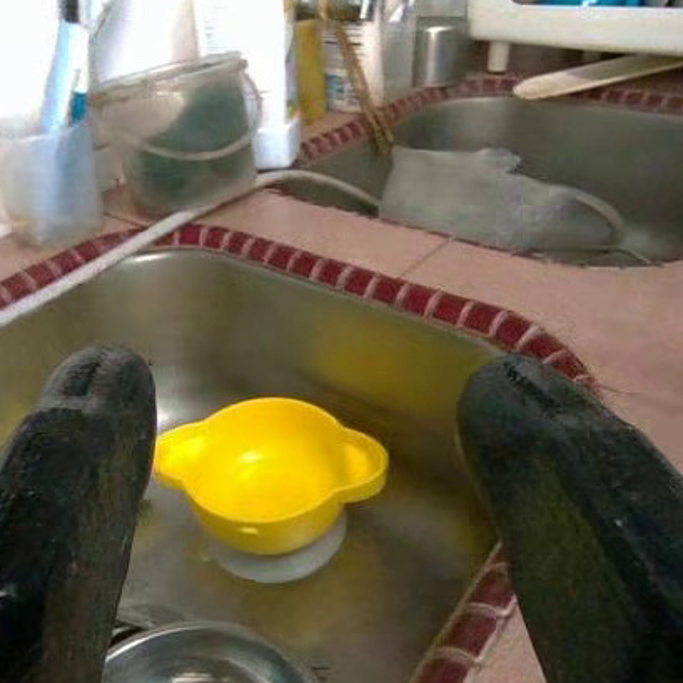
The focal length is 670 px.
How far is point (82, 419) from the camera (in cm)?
7.9
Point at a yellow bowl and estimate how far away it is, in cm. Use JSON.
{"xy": [269, 468], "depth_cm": 42.5}
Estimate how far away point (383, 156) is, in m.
0.682
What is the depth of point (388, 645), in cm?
36.6
